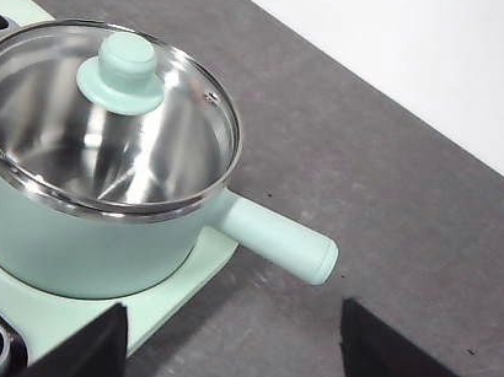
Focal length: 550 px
Prompt: If the left half of the photo were blacked out, could you still see the lid?
Response: No.

Prompt: Which side of the gripper, right or left, faces toward the lid in the camera image?
Response: Left.

Prompt: If this photo were placed immediately to the left of another photo, would the pot at x=78, y=103 be closer to the join than to this photo's outer edge?
Response: No.

